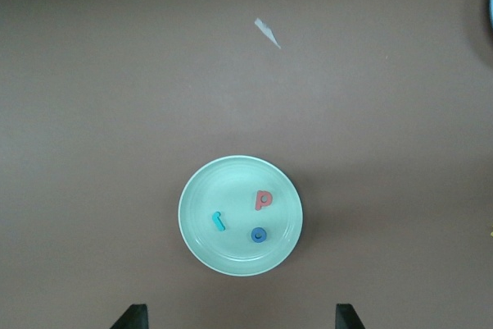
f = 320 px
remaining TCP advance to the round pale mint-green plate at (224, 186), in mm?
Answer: 355 millimeters
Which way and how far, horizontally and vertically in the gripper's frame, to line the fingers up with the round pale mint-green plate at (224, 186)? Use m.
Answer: left: 0.052 meters, up: 0.038 meters
